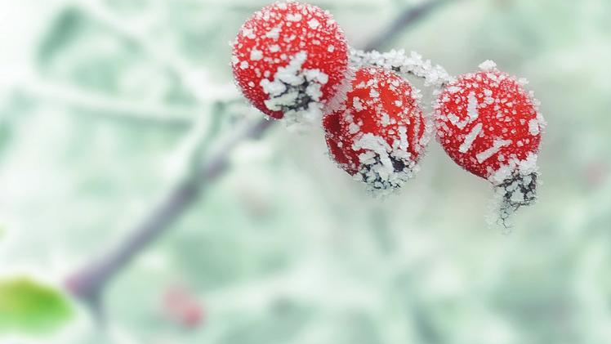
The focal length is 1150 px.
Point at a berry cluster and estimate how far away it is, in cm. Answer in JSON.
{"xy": [390, 104], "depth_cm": 12.3}
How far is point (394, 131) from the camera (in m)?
0.123
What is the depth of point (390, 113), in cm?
12.3
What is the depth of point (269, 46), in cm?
12.3
